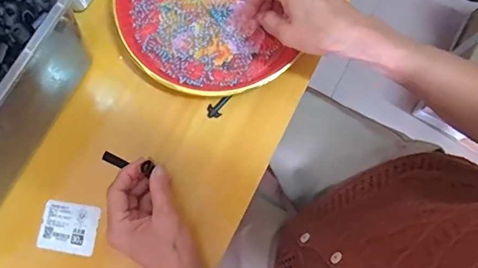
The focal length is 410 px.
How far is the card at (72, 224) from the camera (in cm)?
42.6
